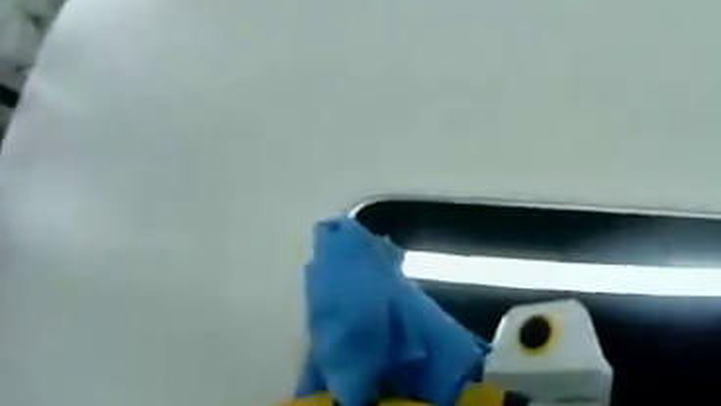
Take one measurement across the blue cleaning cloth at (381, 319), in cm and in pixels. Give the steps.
True size ≈ 4.2 cm
Endpoints: (308, 314), (461, 326)
Apparent size = sqrt((461 - 308)^2 + (326 - 314)^2) = 153 px
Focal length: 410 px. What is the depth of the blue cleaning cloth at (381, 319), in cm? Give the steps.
Depth = focal length * true size / apparent size = 410 * 4.2 / 153 = 11.3 cm
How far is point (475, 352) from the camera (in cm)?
10.5
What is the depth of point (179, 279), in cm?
19.1
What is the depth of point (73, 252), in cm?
25.0
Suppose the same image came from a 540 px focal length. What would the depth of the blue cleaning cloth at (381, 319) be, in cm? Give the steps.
Depth = focal length * true size / apparent size = 540 * 4.2 / 153 = 14.8 cm
